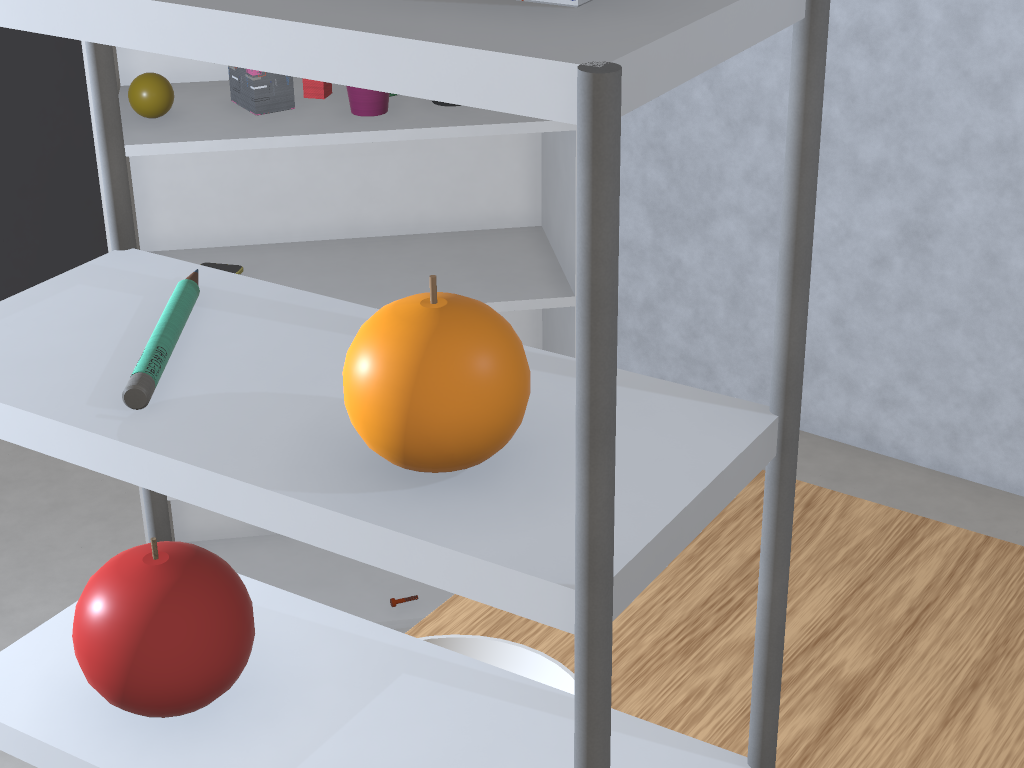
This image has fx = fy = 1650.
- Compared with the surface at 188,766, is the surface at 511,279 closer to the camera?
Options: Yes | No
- No
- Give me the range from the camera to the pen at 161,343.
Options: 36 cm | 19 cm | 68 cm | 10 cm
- 68 cm
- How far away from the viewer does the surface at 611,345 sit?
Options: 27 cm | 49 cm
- 49 cm
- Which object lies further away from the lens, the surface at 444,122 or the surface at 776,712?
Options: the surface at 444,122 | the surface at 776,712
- the surface at 444,122
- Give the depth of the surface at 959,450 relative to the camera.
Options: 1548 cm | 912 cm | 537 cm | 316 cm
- 316 cm
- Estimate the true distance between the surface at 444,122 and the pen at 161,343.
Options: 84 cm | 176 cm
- 176 cm
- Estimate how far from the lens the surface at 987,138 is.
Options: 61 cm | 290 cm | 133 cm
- 290 cm
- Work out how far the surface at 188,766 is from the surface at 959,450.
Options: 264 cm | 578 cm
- 264 cm
